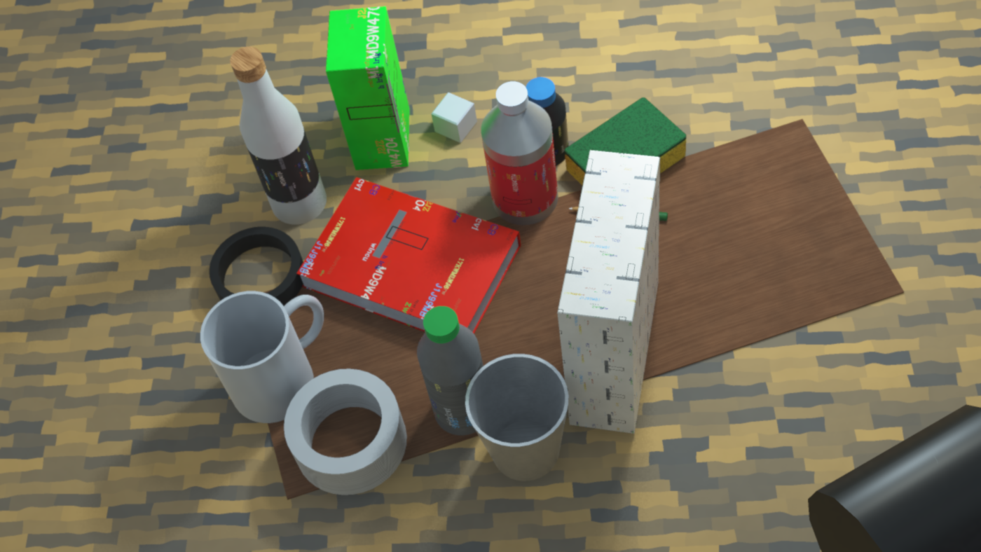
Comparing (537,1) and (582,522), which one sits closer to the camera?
(582,522)

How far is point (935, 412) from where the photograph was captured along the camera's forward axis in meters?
1.264

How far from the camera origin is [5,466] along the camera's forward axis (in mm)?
1329

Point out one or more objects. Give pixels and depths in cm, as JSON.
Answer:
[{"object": "mug", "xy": [253, 340], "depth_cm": 134.2}]

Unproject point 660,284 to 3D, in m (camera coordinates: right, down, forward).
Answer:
(0.170, 0.009, 1.365)

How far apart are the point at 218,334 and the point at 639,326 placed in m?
0.402

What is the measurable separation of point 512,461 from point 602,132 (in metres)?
0.396

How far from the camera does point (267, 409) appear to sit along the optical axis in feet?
4.267

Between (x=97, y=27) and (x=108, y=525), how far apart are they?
64.7 centimetres

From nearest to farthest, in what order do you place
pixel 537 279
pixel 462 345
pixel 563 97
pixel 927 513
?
pixel 927 513, pixel 462 345, pixel 537 279, pixel 563 97

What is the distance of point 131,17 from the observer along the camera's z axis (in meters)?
1.638

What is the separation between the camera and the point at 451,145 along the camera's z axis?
1487mm

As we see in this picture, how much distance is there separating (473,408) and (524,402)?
76mm

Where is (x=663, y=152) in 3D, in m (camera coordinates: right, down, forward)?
(0.179, -0.128, 1.409)

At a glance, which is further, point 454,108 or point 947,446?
point 454,108

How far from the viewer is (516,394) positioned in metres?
1.261

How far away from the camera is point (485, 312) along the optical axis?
136.7cm

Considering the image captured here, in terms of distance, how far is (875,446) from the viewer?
1.253m
